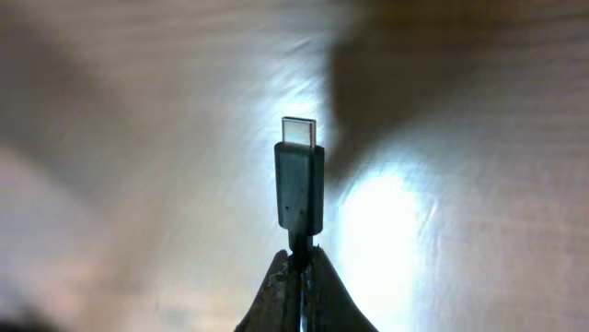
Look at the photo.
Query: camera to the small plug at column 300, row 185 distance pls
Report lengths in centimeters. Answer in JSON.
Result: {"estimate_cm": 8.4}
Query: In this picture, how far from the camera is pixel column 398, row 227? Report lengths in centimeters. Answer in JSON.
Result: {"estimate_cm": 10.8}
Query: How far from the camera would you say pixel column 441, row 185 is? Report lengths in centimeters. Answer in JSON.
Result: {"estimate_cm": 9.4}
Query: please estimate depth for pixel column 155, row 101
Report lengths in centimeters. Answer in JSON.
Result: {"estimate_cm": 11.0}
